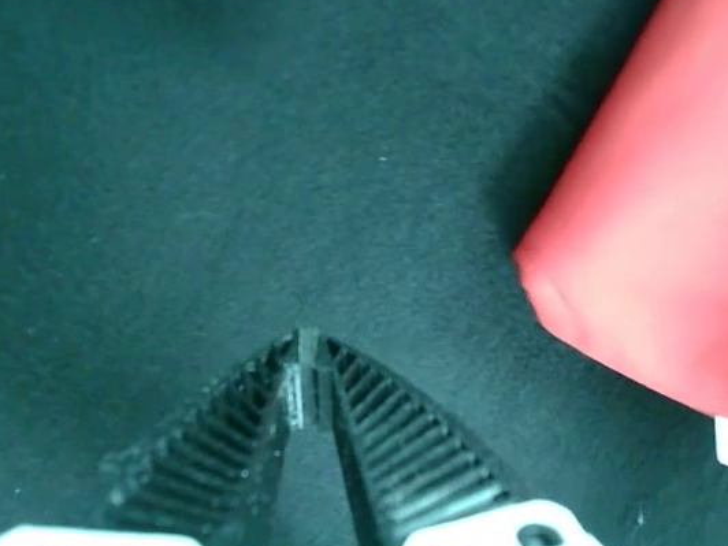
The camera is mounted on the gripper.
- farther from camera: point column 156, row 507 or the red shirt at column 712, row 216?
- The red shirt at column 712, row 216 is the farther one.
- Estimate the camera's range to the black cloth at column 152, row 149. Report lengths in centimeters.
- Approximately 19.3 cm.
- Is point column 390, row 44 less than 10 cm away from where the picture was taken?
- No
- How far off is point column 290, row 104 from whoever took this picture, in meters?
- I'd estimate 0.191 m.
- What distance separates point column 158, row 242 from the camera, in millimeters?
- The depth is 198 mm.
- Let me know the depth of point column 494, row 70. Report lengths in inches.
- The camera is 7.4 in from point column 494, row 70.
